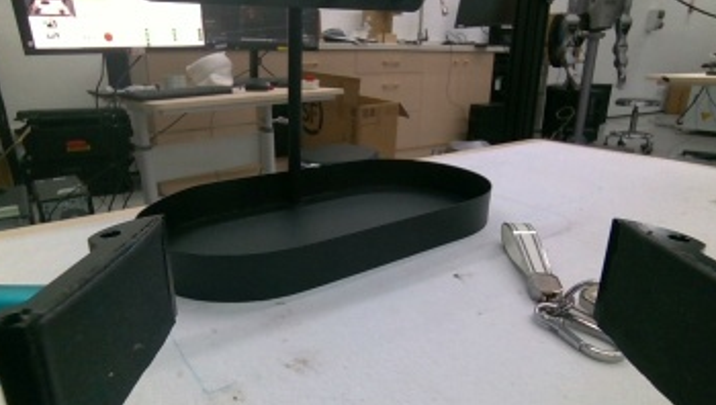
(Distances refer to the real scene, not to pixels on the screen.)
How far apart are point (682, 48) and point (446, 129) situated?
6.958ft

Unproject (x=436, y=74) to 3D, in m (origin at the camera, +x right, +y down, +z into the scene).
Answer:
(0.584, -0.953, 3.357)

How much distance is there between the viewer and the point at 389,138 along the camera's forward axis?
2589 mm

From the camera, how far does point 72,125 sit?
2268 millimetres

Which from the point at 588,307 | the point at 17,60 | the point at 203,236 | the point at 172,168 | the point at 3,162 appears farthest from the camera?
the point at 17,60

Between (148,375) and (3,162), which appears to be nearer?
(148,375)

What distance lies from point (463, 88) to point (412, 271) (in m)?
3.484

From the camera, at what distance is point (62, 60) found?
8.408 feet

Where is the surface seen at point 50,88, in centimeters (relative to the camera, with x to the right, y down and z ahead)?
(-183.0, -67.5, 255.9)

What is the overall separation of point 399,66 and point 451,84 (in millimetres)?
538

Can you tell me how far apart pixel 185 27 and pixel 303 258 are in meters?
1.677

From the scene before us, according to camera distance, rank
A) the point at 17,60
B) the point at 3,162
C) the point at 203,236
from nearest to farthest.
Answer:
the point at 203,236
the point at 3,162
the point at 17,60

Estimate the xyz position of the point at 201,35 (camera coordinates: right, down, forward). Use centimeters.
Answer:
(-60.8, -64.7, 170.6)

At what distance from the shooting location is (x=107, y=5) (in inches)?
57.13

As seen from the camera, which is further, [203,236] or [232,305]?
[203,236]

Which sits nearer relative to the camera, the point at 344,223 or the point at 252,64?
the point at 344,223

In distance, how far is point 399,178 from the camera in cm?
47.6

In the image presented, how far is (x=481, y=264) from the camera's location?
0.307 m

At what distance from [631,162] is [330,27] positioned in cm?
262.1

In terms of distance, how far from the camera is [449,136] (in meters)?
3.596

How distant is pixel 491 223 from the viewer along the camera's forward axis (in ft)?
1.249

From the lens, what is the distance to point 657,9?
3.790m

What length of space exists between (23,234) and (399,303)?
30.8cm
